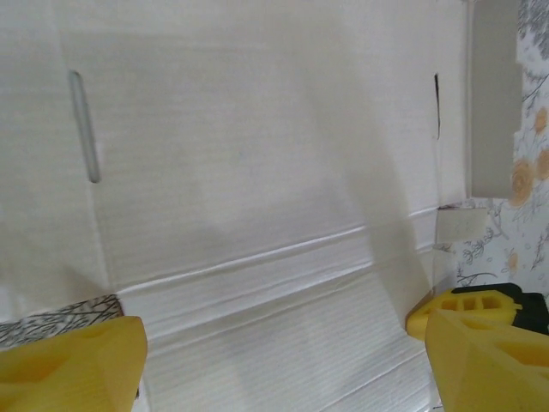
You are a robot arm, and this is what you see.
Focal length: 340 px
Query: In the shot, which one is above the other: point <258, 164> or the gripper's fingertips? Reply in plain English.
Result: Point <258, 164> appears above the gripper's fingertips in the shot.
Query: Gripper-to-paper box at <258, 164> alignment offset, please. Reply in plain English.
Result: 0.4 in left and 0.8 in up to line up with the paper box at <258, 164>.
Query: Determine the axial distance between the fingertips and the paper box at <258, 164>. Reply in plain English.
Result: 3.2 in or so.
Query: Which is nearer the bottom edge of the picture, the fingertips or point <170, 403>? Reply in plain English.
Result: Point <170, 403> is nearer the bottom of the picture than the fingertips.
